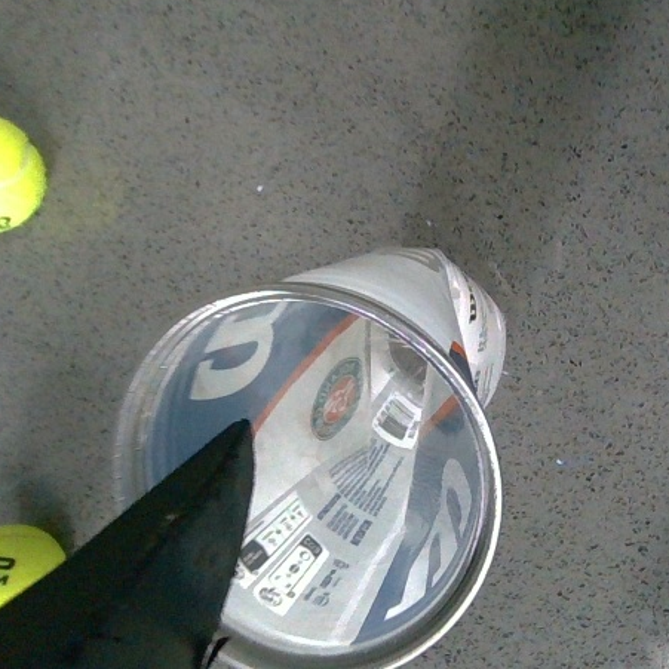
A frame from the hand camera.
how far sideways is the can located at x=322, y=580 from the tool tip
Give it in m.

Left 0.030 m

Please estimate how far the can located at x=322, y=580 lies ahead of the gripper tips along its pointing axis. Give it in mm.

Approximately 19 mm

